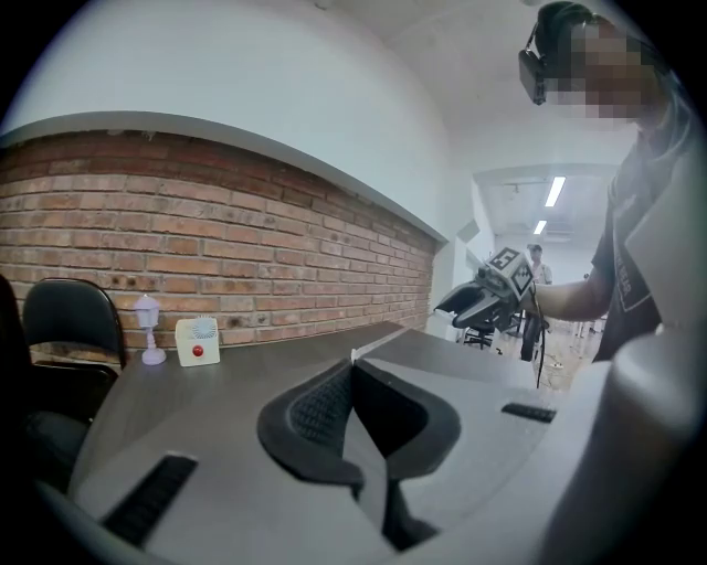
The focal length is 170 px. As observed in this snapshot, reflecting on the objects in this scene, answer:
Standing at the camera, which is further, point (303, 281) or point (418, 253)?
point (418, 253)

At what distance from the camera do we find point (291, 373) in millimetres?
415

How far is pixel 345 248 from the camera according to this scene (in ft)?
2.58

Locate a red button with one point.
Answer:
(198,351)

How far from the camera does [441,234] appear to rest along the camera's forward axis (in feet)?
4.09

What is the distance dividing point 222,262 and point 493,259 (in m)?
0.73

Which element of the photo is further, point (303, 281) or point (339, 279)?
point (339, 279)

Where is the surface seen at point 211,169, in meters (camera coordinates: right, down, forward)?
(-0.459, -0.361, 0.385)

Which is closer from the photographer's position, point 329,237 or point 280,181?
point 280,181

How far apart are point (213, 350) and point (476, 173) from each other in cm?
223.5

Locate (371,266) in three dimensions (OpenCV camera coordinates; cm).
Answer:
(10.7, -7.5, 92.4)

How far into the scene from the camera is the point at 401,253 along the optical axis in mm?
1117

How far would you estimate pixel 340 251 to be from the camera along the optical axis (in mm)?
772

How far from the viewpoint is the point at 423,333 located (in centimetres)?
88.4

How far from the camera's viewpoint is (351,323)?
0.86 meters

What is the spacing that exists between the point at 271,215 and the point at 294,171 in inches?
8.32

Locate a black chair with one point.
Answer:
[72,321]

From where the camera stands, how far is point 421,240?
4.264 feet

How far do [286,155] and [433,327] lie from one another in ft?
5.58
